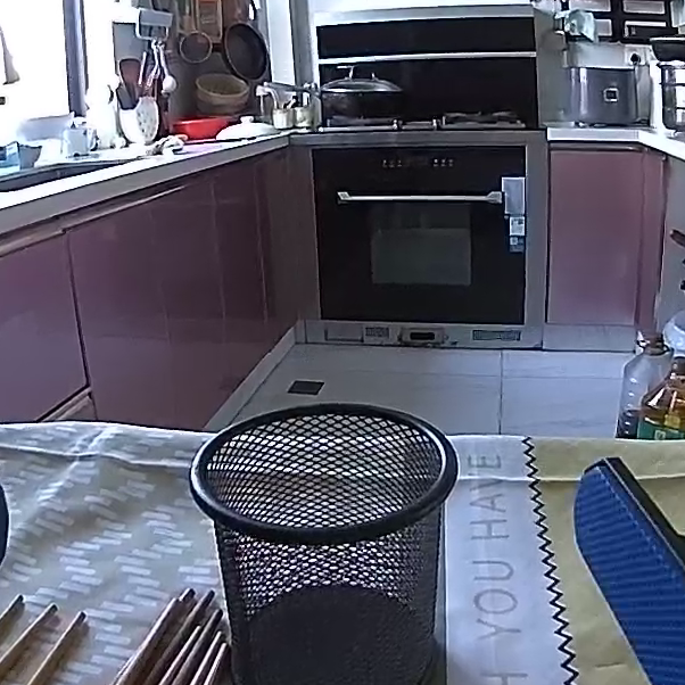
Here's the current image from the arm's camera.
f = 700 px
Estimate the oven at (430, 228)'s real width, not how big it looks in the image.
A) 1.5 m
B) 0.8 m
B
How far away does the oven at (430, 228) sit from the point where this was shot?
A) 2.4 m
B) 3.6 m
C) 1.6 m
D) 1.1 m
A
